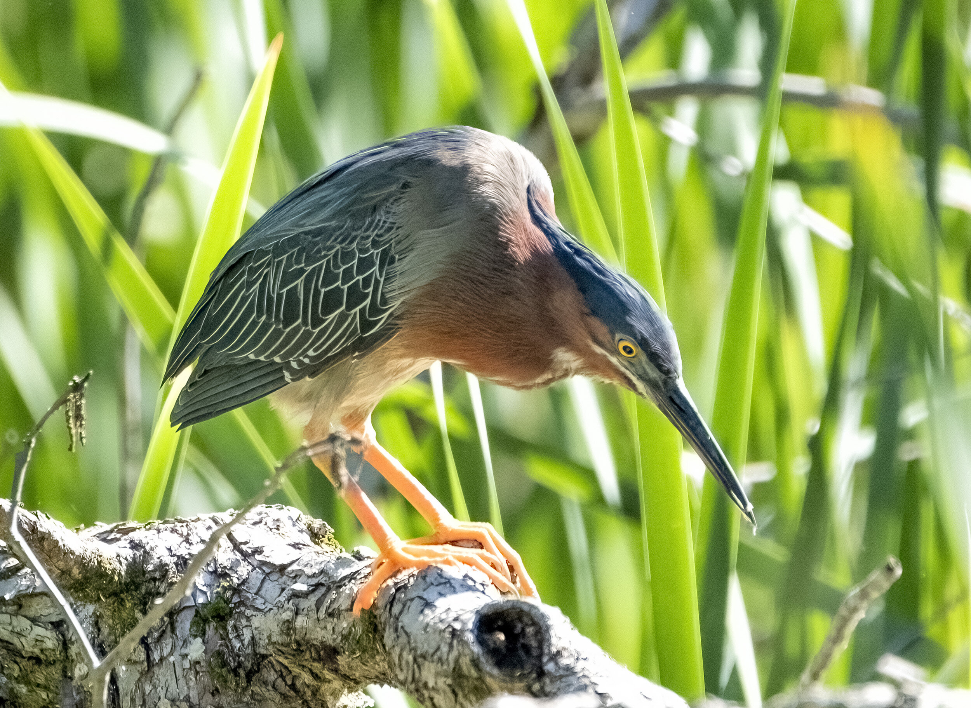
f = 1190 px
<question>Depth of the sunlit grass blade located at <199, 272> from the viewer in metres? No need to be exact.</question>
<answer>0.46 m</answer>
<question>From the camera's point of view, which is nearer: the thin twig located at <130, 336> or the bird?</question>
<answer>the bird</answer>
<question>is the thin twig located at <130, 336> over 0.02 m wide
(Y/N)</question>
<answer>N</answer>
